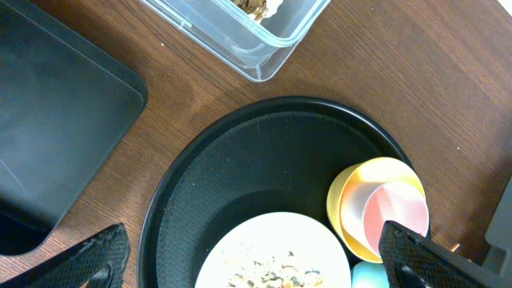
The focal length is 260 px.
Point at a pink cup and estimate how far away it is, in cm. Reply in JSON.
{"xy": [378, 203], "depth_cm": 24.6}
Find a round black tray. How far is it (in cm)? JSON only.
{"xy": [258, 167], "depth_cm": 30.8}
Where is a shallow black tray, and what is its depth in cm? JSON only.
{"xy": [74, 96], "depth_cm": 26.0}
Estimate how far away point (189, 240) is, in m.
0.285
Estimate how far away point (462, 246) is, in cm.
38.9
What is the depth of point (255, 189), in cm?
30.6
